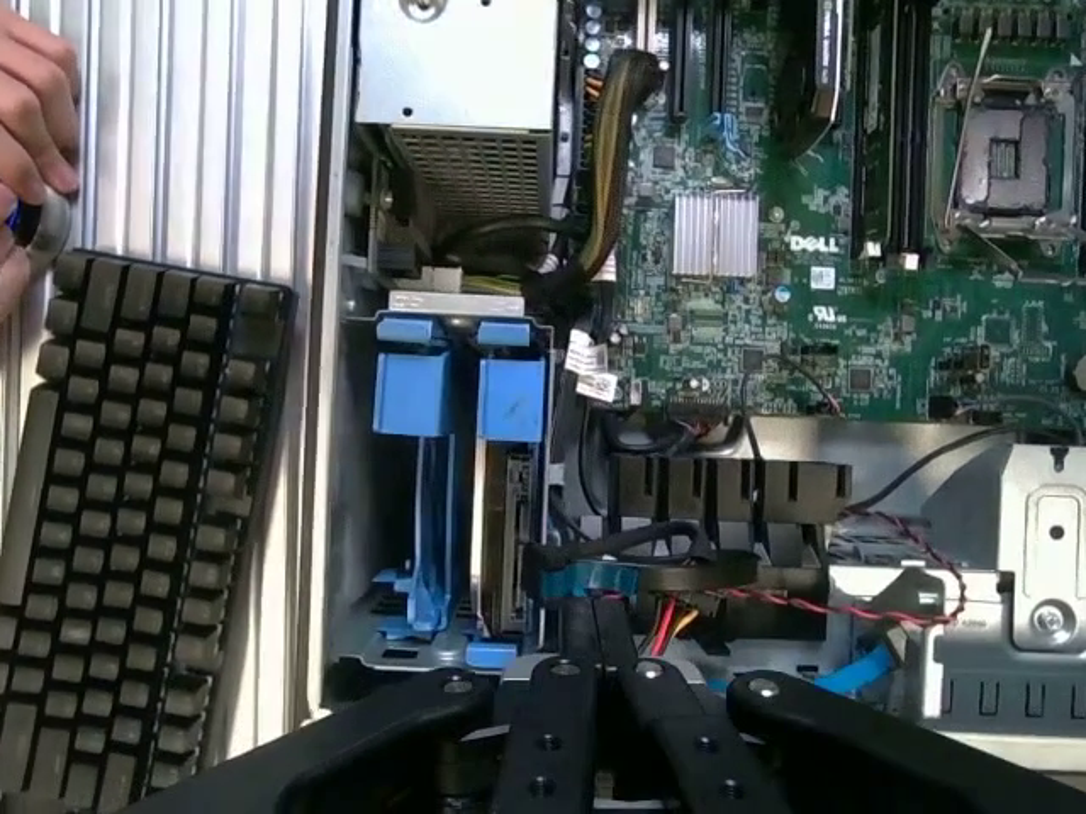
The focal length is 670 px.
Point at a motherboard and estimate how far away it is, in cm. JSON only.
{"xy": [854, 190], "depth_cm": 35.5}
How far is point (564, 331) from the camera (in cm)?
31.4
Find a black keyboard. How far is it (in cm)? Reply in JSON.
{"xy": [145, 453], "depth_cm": 34.4}
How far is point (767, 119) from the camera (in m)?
0.358
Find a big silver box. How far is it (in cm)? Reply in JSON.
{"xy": [459, 75], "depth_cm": 21.0}
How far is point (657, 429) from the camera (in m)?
0.359
